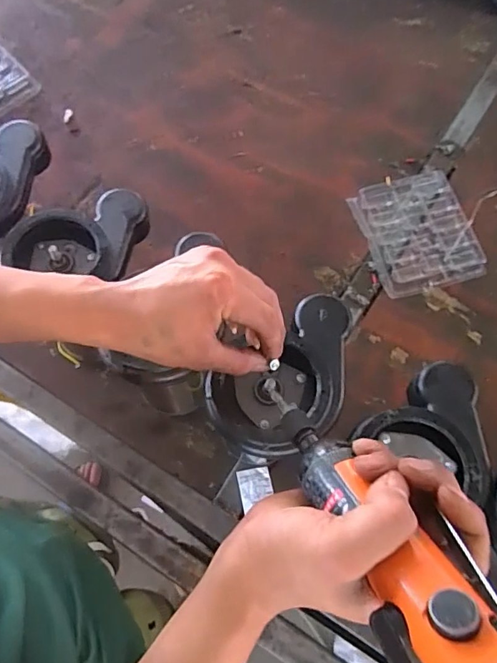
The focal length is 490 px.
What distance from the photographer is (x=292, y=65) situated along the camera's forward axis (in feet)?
2.86

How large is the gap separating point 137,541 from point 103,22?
2.804 ft

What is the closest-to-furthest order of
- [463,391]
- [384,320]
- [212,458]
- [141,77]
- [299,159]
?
[463,391]
[212,458]
[384,320]
[299,159]
[141,77]

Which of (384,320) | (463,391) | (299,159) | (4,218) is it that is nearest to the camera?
(463,391)

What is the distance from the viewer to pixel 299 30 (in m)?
0.91

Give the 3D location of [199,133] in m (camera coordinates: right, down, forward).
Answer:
(-0.085, -0.314, 0.832)

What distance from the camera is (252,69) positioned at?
87.7 centimetres

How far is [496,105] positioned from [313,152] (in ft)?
1.05

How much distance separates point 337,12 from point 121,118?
42.7cm

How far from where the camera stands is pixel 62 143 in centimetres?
78.6

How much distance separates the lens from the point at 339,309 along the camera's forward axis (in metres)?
0.49

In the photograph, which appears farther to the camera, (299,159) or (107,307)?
(299,159)

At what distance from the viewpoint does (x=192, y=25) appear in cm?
92.8

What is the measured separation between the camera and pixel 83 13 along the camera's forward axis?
0.92 metres

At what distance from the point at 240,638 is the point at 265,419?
0.22 metres

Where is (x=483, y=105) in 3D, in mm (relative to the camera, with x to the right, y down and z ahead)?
(377, -359, 869)

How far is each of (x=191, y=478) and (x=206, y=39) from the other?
76.4 centimetres

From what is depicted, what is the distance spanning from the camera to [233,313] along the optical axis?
1.072ft

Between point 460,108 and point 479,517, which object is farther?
point 460,108

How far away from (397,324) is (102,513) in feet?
1.50

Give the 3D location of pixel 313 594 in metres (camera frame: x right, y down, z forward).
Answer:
(0.031, 0.129, 0.232)

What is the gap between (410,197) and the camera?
75.8 centimetres

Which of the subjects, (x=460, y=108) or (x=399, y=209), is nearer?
(x=399, y=209)
